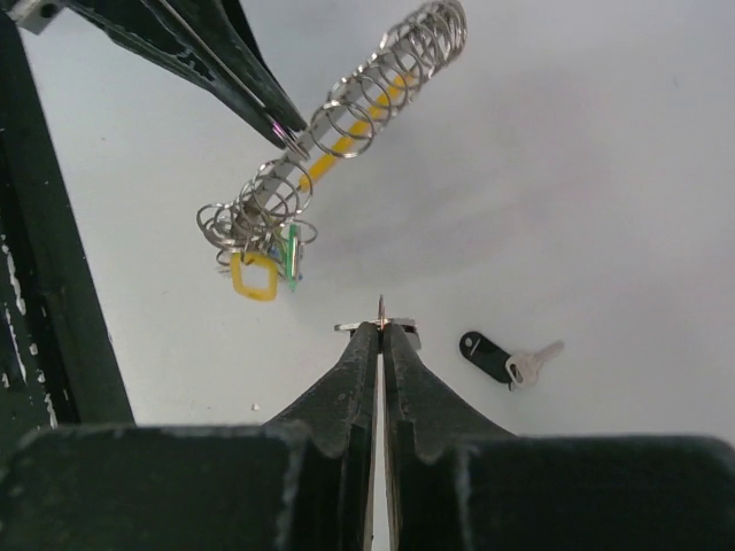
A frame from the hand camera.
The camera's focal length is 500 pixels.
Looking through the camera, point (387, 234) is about 36 centimetres away.
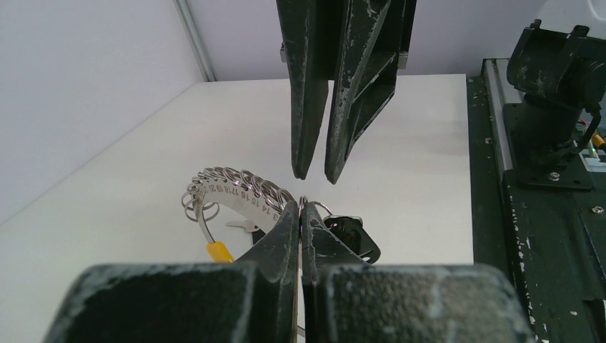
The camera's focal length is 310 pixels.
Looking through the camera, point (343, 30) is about 13 centimetres away.
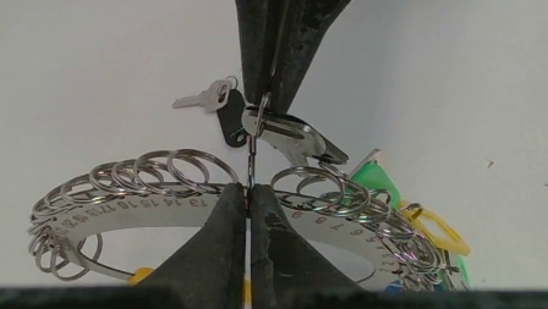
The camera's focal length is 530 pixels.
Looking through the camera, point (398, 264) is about 17 centimetres away.
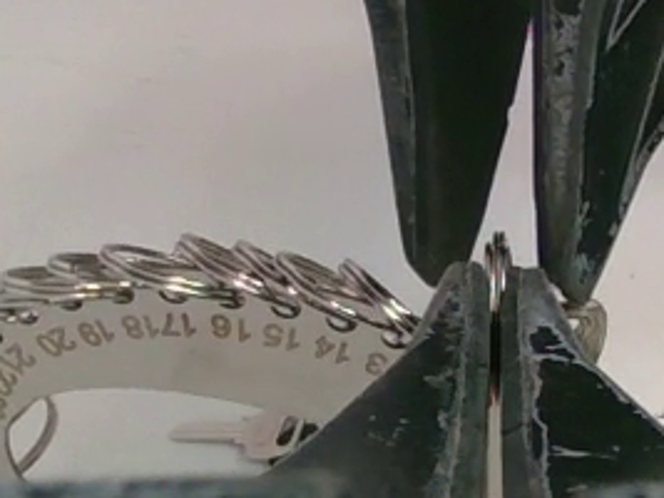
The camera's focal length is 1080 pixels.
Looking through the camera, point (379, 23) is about 16 centimetres away.
